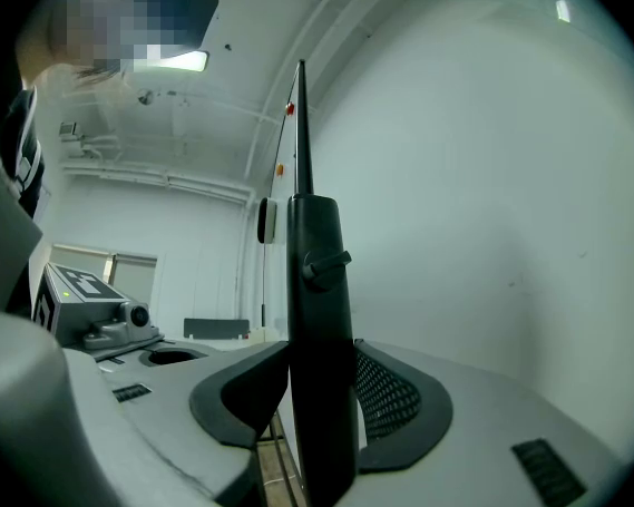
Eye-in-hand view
Taking depth into account, the point at (446,293) and the point at (167,247) are 249 centimeters apart.
The camera sees the point at (234,267) at a depth of 200 centimeters.
Along the camera's viewing axis, the point at (447,184) is 46 centimeters out.
The distance between the lens and the point at (410,220) is 57 centimeters.
Between the point at (167,247) and the point at (446,293), the more distant from the lens is the point at (167,247).
Taking the point at (339,185) as the reference, the point at (185,325) is farther away by 43 centimeters.
The point at (410,220) and the point at (339,185) sit about 58 centimeters from each other.
The direct distance between the point at (185,325) and the point at (234,267) works out to 88 centimeters.
